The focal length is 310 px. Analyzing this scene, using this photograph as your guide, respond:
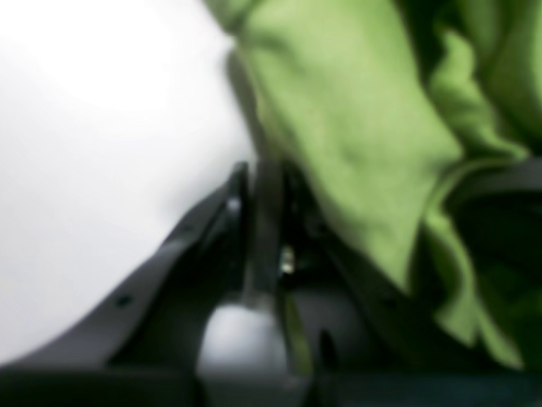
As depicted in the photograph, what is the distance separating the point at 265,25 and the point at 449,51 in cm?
8.1

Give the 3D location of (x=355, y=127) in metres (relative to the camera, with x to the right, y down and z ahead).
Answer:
(0.032, -0.029, 0.120)

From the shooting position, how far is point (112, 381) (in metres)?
0.037

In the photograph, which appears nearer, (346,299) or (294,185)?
(346,299)

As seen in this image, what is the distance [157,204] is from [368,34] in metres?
0.104

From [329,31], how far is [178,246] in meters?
0.093

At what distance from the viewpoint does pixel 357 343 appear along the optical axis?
0.204 ft

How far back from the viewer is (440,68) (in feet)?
0.438

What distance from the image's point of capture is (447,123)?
5.38 inches

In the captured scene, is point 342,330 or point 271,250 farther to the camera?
point 271,250

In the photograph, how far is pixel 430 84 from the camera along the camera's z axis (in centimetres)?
13.4

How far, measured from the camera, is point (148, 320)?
0.058 metres

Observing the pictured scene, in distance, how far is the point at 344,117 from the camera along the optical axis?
119 millimetres

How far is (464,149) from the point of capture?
137 millimetres

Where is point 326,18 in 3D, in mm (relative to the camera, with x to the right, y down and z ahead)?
(20, -67, 112)

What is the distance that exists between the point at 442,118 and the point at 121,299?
141 millimetres

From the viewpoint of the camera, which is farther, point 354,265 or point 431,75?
point 431,75
